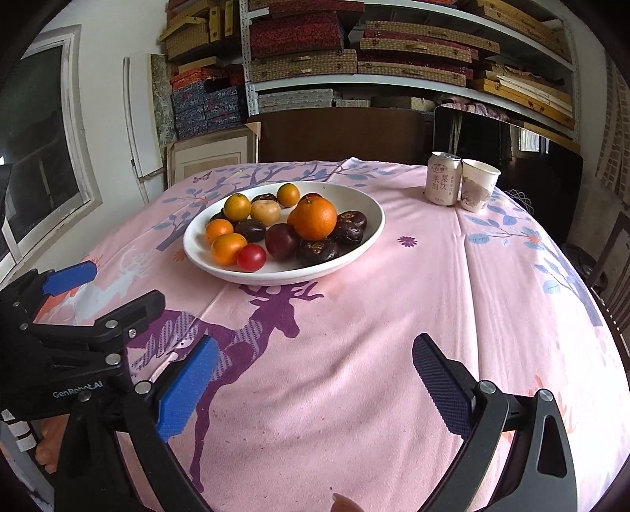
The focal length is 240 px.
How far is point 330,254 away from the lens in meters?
0.23

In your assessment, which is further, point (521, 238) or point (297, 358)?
point (521, 238)

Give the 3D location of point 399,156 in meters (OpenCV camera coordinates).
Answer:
(0.391, -0.530, 1.019)

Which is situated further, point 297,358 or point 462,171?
point 462,171

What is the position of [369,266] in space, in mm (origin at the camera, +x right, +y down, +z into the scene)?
(58, -2, 261)

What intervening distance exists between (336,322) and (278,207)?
0.618ft

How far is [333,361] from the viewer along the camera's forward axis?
0.18 meters

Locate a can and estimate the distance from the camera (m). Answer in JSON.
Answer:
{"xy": [442, 179], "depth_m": 0.355}

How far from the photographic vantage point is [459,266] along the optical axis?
0.25 m

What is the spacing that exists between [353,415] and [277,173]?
52.2cm

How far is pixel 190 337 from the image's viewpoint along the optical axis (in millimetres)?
197

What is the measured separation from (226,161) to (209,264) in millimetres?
1131

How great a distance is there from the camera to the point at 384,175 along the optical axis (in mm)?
497

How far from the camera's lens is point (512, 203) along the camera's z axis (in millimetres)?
378

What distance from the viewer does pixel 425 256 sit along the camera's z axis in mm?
269

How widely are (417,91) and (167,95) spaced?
1.51 metres

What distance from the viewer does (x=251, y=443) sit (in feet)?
0.41

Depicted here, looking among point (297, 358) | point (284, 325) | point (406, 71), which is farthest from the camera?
point (406, 71)
